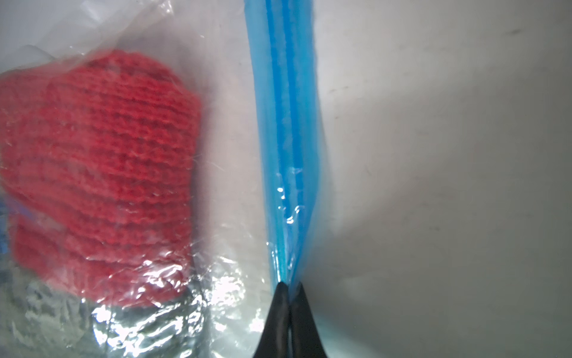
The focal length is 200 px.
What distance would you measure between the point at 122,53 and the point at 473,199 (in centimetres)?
14.6

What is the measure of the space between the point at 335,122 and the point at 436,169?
39 mm

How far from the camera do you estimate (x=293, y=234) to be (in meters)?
0.088

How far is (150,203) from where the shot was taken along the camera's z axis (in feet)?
0.286

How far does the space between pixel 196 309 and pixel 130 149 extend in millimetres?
83

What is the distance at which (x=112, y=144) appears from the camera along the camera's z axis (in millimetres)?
80

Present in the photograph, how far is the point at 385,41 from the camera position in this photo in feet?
0.242

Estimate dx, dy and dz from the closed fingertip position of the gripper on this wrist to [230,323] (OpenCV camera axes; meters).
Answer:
(-0.031, 0.022, 0.012)

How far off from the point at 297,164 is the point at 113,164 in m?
0.074

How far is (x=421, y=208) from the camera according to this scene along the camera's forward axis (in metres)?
0.073

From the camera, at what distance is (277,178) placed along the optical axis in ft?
0.295

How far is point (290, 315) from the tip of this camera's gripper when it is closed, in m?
0.018

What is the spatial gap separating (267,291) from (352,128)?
0.266 ft

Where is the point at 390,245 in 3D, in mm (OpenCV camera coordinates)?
(41, 25, 79)

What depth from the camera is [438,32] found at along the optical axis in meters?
0.068

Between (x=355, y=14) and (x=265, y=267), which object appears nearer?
(x=355, y=14)

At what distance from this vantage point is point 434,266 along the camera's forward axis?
7.3 cm

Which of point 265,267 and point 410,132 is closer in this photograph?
point 410,132

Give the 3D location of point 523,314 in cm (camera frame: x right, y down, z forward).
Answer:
(7.7, 4.1, 6.5)

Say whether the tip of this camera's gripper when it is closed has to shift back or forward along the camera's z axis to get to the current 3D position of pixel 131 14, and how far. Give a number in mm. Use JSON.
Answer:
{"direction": "forward", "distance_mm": 28}

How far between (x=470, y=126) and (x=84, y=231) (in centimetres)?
14.7

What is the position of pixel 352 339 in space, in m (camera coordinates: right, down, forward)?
(0.028, 0.065, 0.087)

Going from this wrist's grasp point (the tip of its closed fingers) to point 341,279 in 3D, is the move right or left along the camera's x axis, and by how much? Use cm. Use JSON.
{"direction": "right", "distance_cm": 2.3}

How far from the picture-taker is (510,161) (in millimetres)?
63
